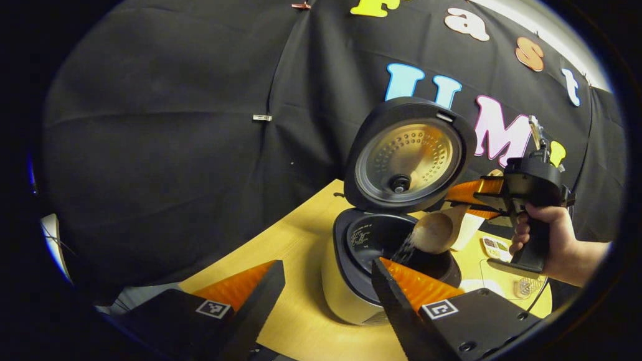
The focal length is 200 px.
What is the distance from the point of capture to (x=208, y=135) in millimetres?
648

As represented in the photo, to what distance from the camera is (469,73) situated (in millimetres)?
562

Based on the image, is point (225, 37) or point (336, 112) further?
point (336, 112)

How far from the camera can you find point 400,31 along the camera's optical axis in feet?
1.999

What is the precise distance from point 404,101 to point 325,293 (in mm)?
379

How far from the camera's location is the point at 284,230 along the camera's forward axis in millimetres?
511

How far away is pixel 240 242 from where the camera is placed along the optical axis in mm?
1029

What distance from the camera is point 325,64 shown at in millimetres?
780

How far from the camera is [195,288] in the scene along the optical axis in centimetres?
26.4

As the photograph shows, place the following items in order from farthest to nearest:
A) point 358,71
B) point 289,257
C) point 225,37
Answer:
point 358,71
point 225,37
point 289,257

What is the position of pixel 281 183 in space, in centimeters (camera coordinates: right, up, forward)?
(-20.6, -1.7, 101.2)

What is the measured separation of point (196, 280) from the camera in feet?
0.928

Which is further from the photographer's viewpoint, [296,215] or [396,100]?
[296,215]

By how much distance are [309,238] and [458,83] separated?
2.940ft

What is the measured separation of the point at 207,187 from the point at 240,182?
20.2cm

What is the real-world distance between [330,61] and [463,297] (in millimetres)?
986

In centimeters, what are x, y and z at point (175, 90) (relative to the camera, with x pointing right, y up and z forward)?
(-46.4, 31.0, 43.6)

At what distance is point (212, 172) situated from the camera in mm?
728

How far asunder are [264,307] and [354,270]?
184 millimetres

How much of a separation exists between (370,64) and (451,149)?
67.5cm

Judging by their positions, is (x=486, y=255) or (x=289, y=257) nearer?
(x=289, y=257)

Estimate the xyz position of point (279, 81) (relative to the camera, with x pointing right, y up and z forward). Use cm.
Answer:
(-20.5, 53.8, 84.0)

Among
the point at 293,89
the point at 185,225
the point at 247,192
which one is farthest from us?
the point at 247,192
